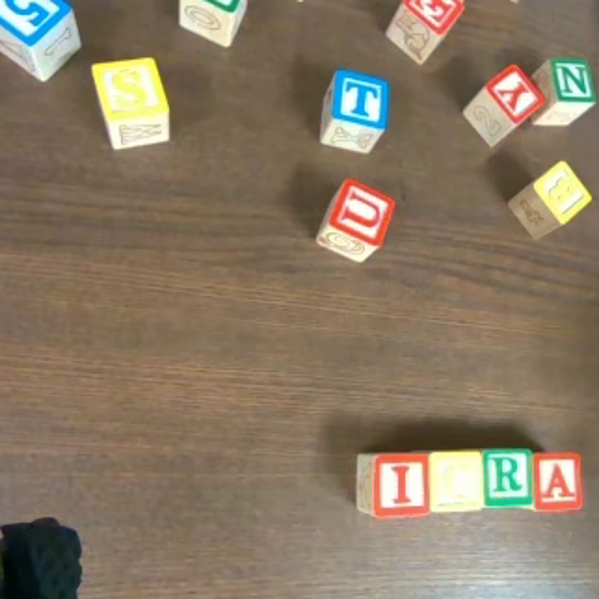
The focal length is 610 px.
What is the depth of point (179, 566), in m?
0.29
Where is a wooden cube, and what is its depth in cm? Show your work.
Location: (134, 103)
Edges: (100, 109), (164, 95)
Span in the image = sqrt((164 - 100)**2 + (109 - 95)**2) = 66 px
Real span ~ 3.1 cm
Depth = focal length * real span / span in the image = 610 * 3.1 / 66 = 28.7 cm
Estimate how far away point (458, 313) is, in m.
0.36
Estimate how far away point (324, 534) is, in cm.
31.7
